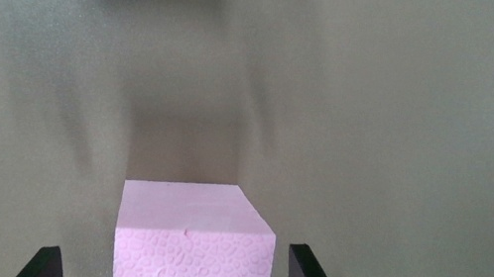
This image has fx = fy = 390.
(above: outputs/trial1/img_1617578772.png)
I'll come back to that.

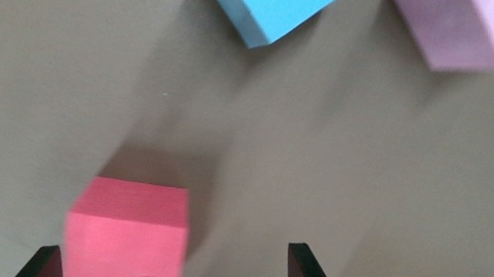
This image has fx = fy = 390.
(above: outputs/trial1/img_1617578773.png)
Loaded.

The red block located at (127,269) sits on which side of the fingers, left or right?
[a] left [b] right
[a]
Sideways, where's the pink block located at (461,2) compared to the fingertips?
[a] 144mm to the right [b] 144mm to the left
[a]
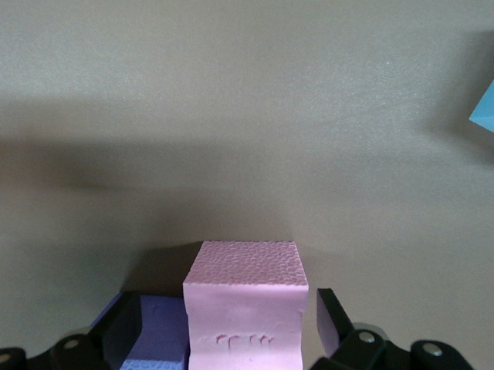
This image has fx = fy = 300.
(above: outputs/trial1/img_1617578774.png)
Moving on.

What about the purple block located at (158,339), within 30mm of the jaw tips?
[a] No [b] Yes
[a]
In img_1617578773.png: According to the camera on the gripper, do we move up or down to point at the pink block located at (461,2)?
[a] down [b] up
[b]
